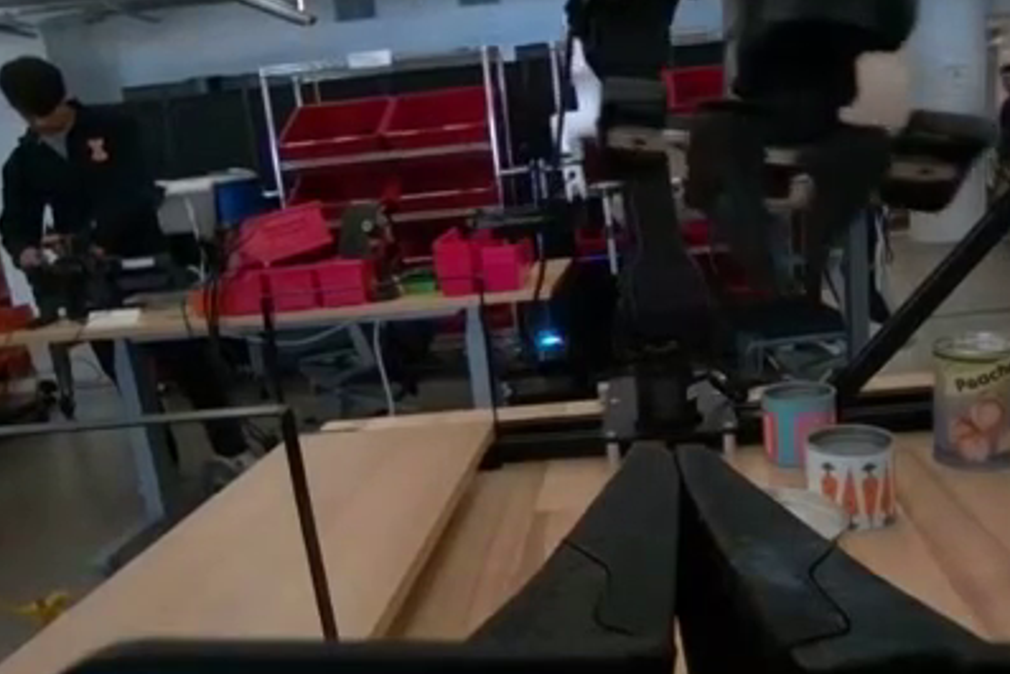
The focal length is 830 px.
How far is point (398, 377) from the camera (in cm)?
320.3
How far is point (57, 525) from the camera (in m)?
3.026
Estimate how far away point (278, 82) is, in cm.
439.9
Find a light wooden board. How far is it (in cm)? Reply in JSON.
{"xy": [217, 583], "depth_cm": 49.6}
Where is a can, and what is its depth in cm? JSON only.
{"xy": [975, 357], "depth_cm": 64.8}
